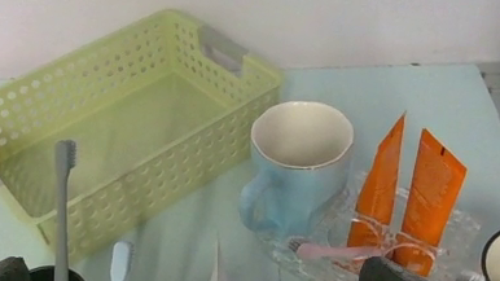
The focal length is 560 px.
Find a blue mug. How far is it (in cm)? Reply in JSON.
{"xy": [301, 134], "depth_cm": 46.9}
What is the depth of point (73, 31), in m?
0.715
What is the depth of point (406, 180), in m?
0.558
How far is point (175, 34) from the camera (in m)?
0.674
